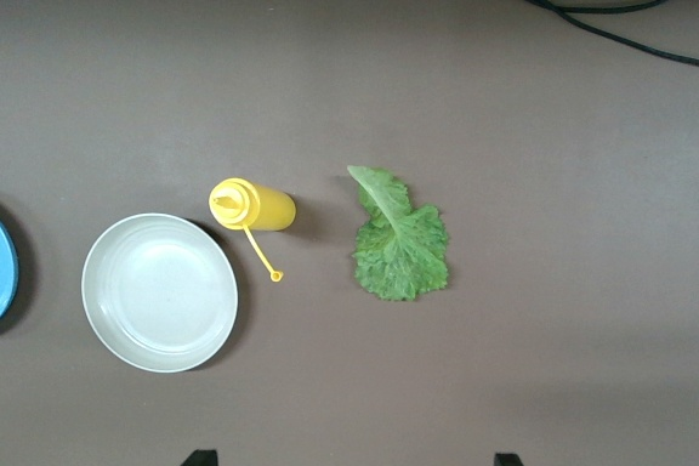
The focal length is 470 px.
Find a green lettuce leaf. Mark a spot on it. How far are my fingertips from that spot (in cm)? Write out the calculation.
Where the fingertips would meet: pixel (360, 464), depth: about 16.4 cm
Green lettuce leaf: pixel (399, 240), depth: about 54.5 cm
Forward = object depth - fingertip depth = 54.5 - 16.4 = 38.1 cm
Right of the fingertips: about 2.0 cm
Down from the fingertips: about -12.0 cm
Straight-line distance = sqrt(forward^2 + right^2 + down^2) = sqrt(38.1^2 + 2.0^2 + (-12.0)^2) = 40.0 cm
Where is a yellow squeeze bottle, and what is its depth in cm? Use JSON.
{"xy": [253, 206], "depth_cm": 43.4}
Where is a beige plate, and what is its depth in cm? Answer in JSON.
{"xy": [159, 294], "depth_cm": 59.1}
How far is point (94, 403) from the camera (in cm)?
62.3
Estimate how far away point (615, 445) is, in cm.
58.1
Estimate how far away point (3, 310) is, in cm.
59.2
